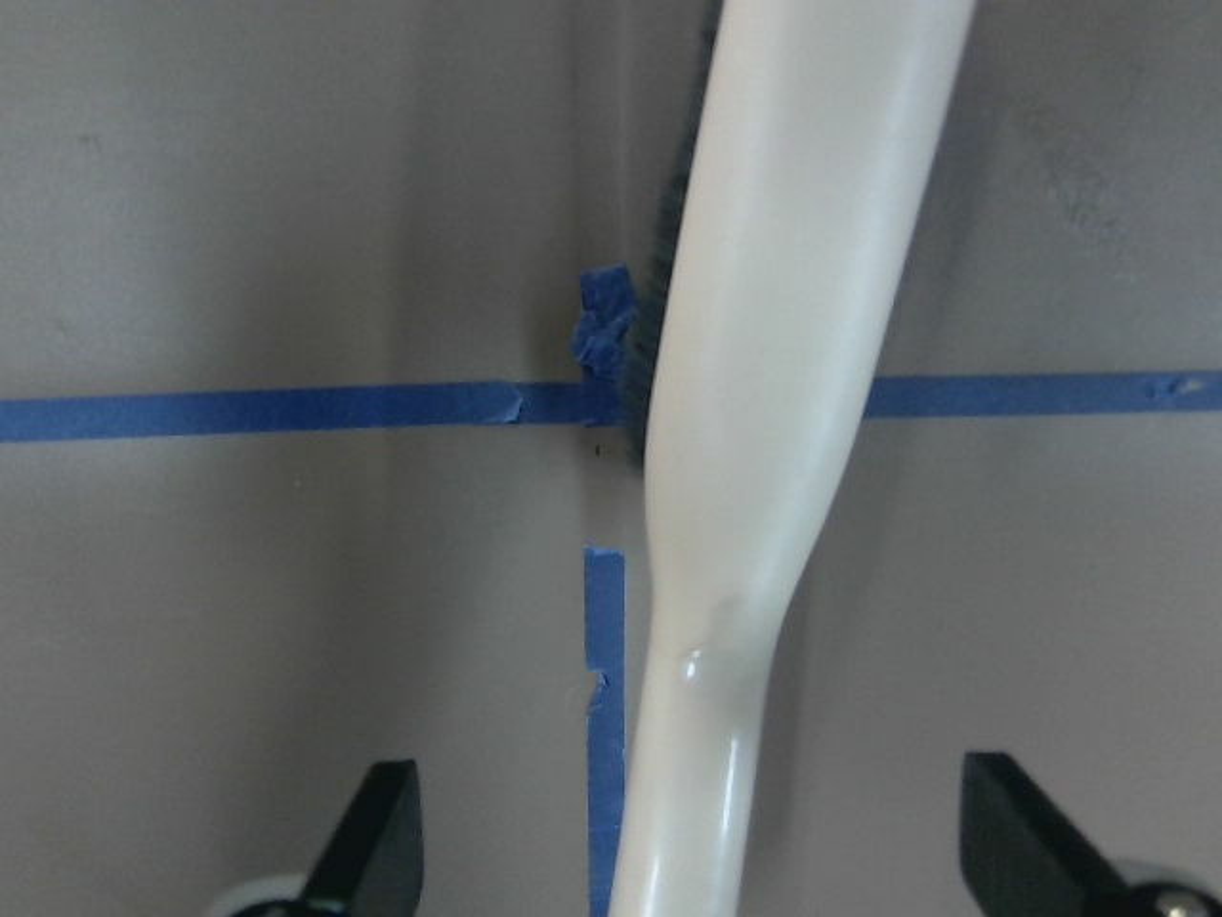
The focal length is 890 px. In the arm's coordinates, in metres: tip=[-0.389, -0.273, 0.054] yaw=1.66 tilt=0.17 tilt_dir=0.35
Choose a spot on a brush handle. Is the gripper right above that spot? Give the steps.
Brush handle: at (829, 90)
Where the gripper would land: (669, 696)
Error right in the picture: about 0.025 m
Error up in the picture: about 0.117 m
Picture right, in the arm's axes = (cos(yaw), sin(yaw)) = (cos(1.66), sin(1.66)) = (-0.089, 0.996)
Picture up, in the arm's axes = (-sin(yaw), cos(yaw)) = (-0.996, -0.089)
Move = error right * picture right + error up * picture up = 0.025 * (-0.089, 0.996) + 0.117 * (-0.996, -0.089) = (-0.119, 0.014) m
New position = tip + move = (-0.389, -0.273) + (-0.119, 0.014) = (-0.508, -0.259) m
Distance to move = sqrt((-0.119)^2 + 0.014^2) = 0.120 m
Lined up (within 0.02 m)? 0.120 >= 0.02, so no
